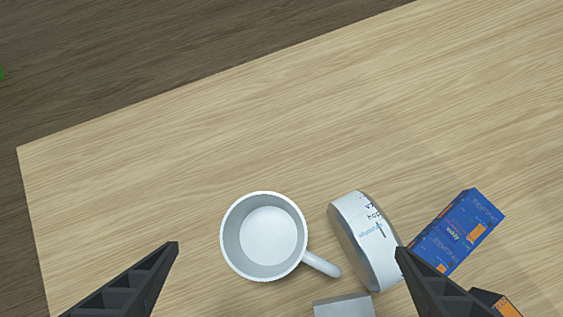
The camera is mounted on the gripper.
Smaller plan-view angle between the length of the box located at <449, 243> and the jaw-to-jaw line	43°
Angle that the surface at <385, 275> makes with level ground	40°
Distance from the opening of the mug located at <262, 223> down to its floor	2.4 inches
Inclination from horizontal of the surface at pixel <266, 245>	0°
